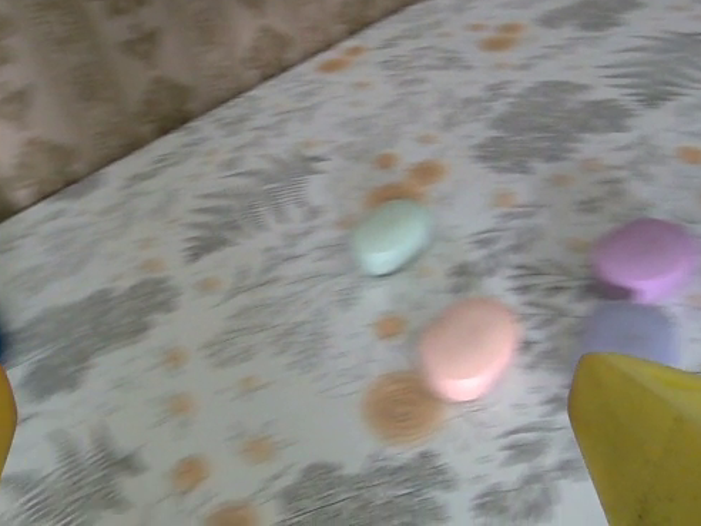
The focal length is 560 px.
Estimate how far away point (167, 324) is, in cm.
37.7
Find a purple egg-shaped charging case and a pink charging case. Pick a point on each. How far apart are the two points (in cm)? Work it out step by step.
Purple egg-shaped charging case: pixel (647, 258), depth ≈ 30.4 cm
Pink charging case: pixel (469, 344), depth ≈ 28.3 cm
Difference in the image plane ≈ 11.4 cm
Depth difference = 30.4 - 28.3 = 2.1 cm
Total distance = √(difference in the image plane² + depth difference²) = √(11.4² + 2.1²) = 11.6 cm
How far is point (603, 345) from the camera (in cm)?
26.5
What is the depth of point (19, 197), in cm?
54.6
